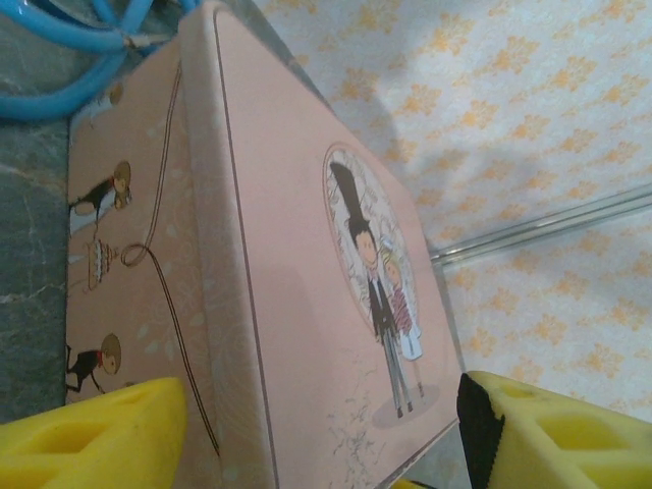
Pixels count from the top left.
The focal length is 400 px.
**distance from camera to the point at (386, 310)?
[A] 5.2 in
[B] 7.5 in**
[B]

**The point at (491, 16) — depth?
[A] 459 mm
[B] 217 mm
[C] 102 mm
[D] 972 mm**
[A]

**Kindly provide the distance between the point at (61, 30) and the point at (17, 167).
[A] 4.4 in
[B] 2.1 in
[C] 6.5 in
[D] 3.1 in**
[B]

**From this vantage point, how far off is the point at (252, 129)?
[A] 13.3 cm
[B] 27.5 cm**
[A]

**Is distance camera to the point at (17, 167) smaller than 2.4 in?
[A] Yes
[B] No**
[B]

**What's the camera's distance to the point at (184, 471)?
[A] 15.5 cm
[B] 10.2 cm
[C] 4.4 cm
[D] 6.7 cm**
[B]

